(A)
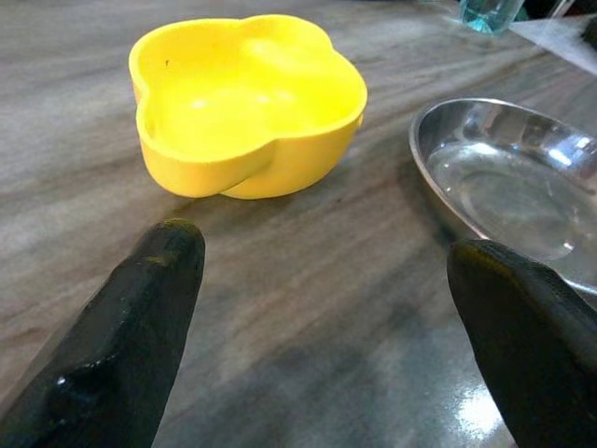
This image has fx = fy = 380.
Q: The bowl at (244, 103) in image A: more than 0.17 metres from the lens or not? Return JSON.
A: {"value": true}
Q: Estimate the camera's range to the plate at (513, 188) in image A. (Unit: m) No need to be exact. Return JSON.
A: {"value_m": 0.23}
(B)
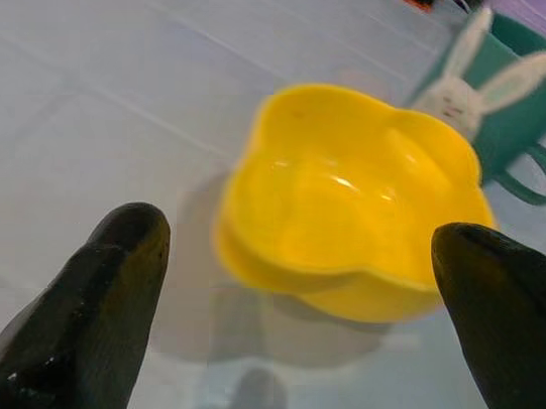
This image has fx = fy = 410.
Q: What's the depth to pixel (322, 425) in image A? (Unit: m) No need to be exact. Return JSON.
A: {"value_m": 0.13}
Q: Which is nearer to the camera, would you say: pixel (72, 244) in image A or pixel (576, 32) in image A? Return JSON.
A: {"value": "pixel (72, 244) in image A"}
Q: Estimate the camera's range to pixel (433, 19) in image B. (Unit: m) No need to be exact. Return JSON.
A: {"value_m": 0.51}
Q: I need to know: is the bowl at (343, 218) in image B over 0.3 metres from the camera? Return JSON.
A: {"value": false}
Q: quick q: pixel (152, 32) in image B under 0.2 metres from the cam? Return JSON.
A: {"value": false}
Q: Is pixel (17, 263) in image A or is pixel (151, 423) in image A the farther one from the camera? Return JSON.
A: {"value": "pixel (17, 263) in image A"}
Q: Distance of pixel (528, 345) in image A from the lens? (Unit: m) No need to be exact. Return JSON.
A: {"value_m": 0.07}
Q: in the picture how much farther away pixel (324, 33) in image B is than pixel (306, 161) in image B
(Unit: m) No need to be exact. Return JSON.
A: {"value_m": 0.15}
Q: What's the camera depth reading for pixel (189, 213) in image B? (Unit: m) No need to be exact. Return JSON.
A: {"value_m": 0.19}
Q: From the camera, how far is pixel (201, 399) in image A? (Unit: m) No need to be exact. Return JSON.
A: {"value_m": 0.13}
